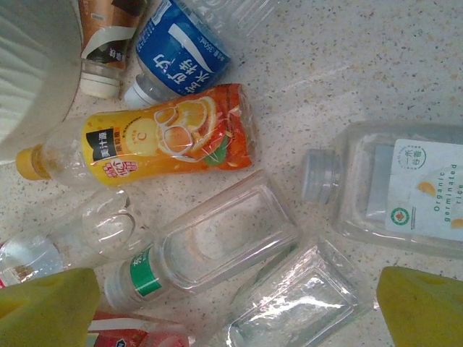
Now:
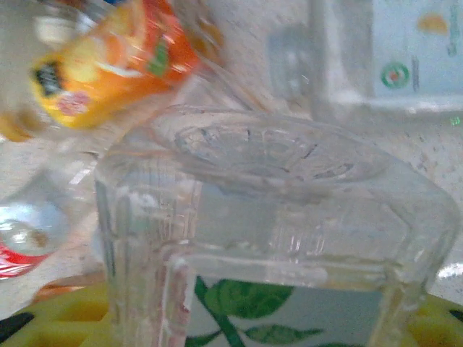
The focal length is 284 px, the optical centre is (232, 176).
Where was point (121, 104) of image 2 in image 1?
[161, 174]
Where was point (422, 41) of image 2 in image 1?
[420, 197]
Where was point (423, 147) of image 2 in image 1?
[398, 250]
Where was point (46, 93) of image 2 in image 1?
[94, 155]
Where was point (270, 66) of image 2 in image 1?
[308, 182]
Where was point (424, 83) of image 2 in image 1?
[417, 225]
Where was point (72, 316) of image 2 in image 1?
on the gripper
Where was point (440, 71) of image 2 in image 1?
[428, 220]
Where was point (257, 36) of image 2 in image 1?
[285, 137]
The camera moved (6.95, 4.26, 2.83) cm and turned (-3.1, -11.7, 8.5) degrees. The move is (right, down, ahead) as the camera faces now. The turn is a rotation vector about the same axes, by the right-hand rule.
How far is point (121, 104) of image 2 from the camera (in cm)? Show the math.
In image 1: (161, 174)
Lens distortion: small
Without the rotation = (161, 174) rotated by (3.1, 11.7, -8.5) degrees = (220, 165)
Shift in x = 220 - 121 = 99 px
Pixels from centre = 220 - 232 = -12 px
Depth = (focal length × move right - pixels from centre × move ahead) / shift = (284 × 6.95 - (-12) × 2.83) / 99 = (1973.8 - (-33.96)) / 99 = 2007.76 / 99 = 20.3 cm
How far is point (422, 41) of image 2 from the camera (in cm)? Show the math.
In image 1: (420, 197)
Lens distortion: small
Without the rotation = (420, 197) rotated by (3.1, 11.7, -8.5) degrees = (518, 146)
Shift in y = 146 - 41 = 105 px
Pixels from centre = 146 - 176 = -30 px
Depth = (focal length × move down - pixels from centre × move ahead) / shift = (284 × 4.26 - (-30) × 2.83) / 105 = (1209.84 - (-84.9)) / 105 = 1294.74 / 105 = 12.3 cm
